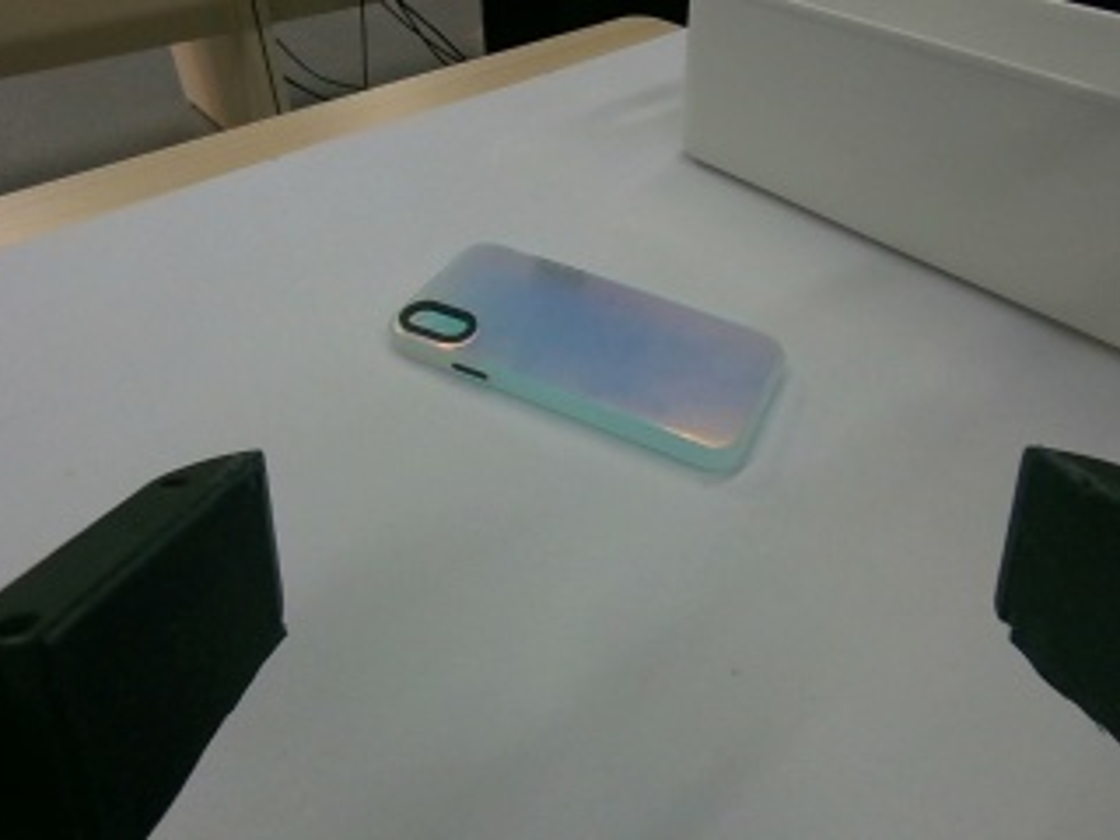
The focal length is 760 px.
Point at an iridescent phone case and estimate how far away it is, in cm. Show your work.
Location: (607, 351)
Opposite edges: (428, 284), (767, 416)
Apparent span = √((767 - 428)² + (416 - 284)²) = 364 px
True span ≈ 15.0 cm
Depth = focal length × true span / apparent span = 760 × 15.0 / 364 = 31.3 cm
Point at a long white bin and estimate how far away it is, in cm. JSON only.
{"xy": [971, 194], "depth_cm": 32.2}
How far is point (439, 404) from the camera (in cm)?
28.4
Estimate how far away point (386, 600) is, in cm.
22.4
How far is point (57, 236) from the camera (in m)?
0.352
